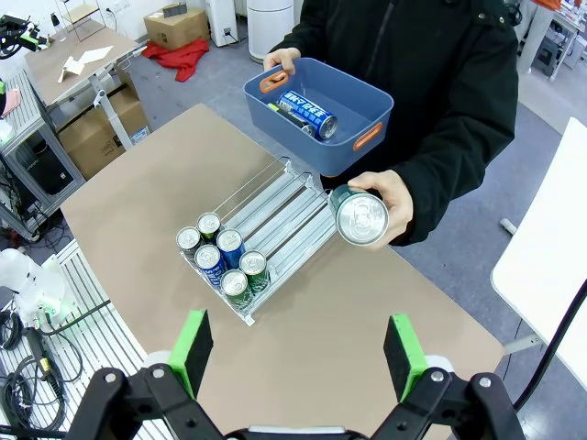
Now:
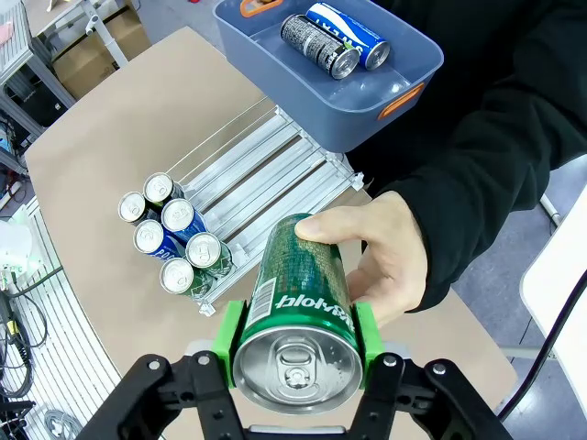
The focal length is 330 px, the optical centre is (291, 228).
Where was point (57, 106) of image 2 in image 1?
[62, 175]
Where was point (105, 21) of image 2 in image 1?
[107, 97]
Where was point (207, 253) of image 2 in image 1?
[256, 264]
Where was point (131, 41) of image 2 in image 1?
[130, 117]
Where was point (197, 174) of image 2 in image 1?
[229, 219]
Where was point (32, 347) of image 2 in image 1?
[65, 383]
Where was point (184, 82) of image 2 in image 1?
[207, 149]
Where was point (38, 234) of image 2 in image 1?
[71, 279]
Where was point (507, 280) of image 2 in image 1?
[488, 304]
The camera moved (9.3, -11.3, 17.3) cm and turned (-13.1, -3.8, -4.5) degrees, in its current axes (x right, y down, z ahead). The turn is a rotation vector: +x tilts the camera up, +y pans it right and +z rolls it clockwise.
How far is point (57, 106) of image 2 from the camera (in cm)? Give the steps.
Match in image 1: (62, 175)
Lens distortion: too large to triangulate
Estimated depth ≈ 152.5 cm
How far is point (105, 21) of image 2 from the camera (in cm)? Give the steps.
Match in image 1: (107, 97)
Lens distortion: too large to triangulate
Estimated depth ≈ 149.8 cm
